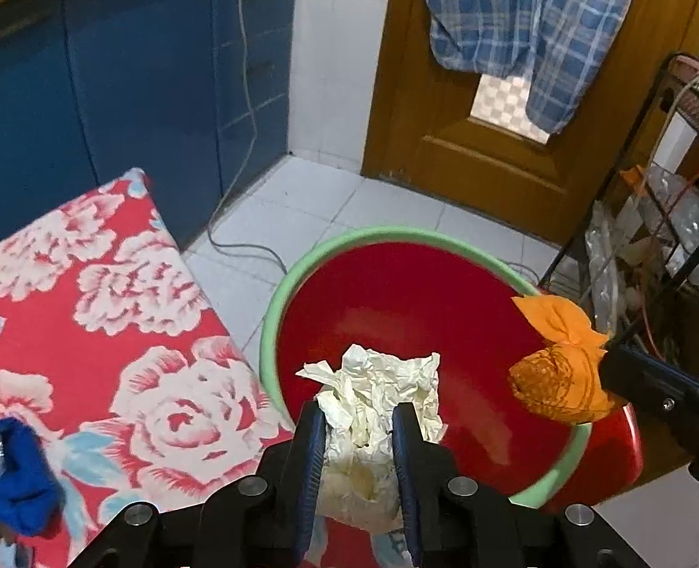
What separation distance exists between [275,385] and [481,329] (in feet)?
0.738

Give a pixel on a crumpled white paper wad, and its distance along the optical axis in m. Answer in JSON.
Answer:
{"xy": [371, 398], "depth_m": 0.116}

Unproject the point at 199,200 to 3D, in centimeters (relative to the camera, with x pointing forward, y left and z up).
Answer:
(98.5, 41.3, 23.6)

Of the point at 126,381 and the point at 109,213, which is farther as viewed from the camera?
the point at 109,213

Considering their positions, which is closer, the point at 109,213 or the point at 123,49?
the point at 109,213

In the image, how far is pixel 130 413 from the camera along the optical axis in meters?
0.183

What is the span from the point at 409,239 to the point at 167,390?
23.0 centimetres

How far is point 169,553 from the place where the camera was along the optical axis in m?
0.059

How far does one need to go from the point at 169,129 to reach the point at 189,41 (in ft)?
0.692

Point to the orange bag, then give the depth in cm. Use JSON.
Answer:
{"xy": [562, 374], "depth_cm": 13.5}

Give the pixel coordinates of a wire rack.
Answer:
[698, 238]

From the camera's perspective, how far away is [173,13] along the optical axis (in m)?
0.581

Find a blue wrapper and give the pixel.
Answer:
(6,466)

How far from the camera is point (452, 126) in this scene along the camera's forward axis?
107.8 cm

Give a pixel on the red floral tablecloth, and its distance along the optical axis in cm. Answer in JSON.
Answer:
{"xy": [154, 374], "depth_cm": 20.1}

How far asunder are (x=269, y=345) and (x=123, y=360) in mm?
96

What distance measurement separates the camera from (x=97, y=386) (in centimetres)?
19.0

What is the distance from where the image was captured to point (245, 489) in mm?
74

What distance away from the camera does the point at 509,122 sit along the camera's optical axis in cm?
100.8

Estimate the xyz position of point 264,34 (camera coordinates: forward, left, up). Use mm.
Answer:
(901, 243, 716)

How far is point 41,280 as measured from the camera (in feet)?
0.779

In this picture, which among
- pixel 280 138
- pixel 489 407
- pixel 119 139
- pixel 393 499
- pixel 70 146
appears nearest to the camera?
pixel 393 499
